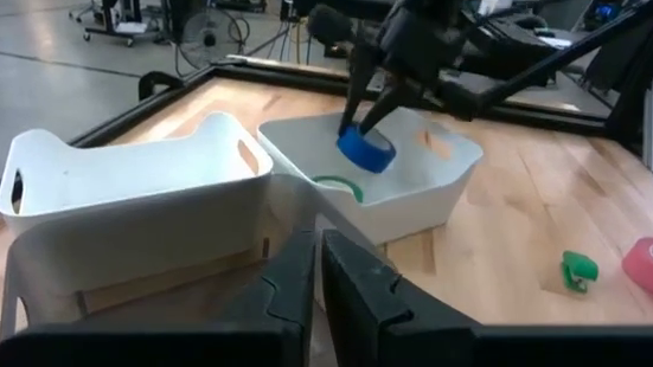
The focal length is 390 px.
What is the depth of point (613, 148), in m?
0.62
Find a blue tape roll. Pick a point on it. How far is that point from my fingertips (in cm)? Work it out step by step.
Where the fingertips would meet: at (318, 245), depth: about 11.0 cm
Blue tape roll: at (372, 156), depth: about 40.4 cm
Ahead = object depth - fingertip depth = 40.4 - 11.0 = 29.4 cm
Right of the fingertips: about 8.4 cm
Down from the fingertips: about -4.1 cm
Distance = sqrt(ahead^2 + right^2 + down^2) = sqrt(29.4^2 + 8.4^2 + (-4.1)^2) = 30.9 cm
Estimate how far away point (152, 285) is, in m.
0.31
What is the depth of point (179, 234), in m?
0.30
